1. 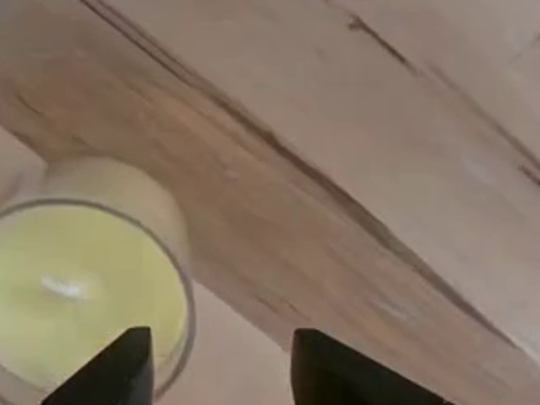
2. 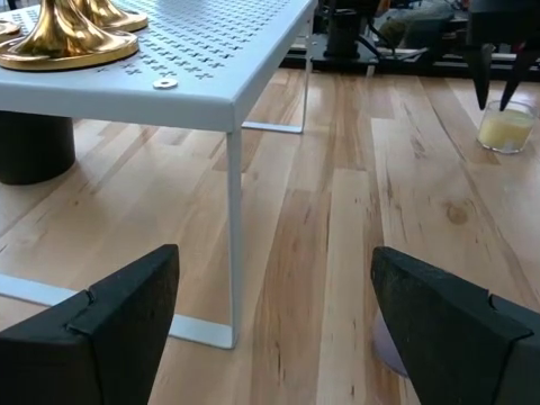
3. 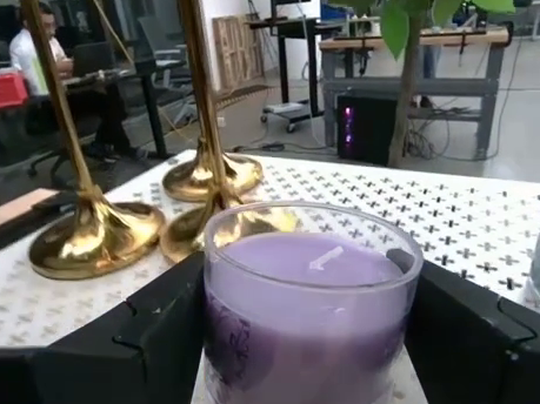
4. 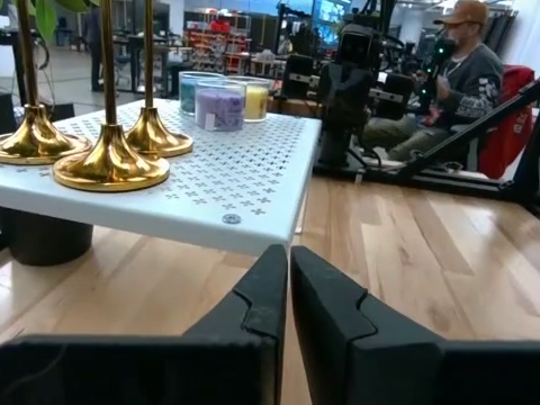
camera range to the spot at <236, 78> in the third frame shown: 4.903 m
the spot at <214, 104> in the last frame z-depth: 0.344 m
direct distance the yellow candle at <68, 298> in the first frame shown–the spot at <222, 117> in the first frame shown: 0.061 m
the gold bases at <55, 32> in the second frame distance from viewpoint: 0.161 m
